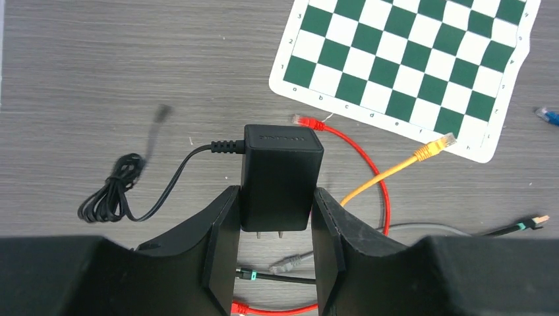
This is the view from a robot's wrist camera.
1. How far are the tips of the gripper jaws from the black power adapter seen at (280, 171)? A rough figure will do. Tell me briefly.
The black power adapter seen at (280, 171) is 3 cm away.
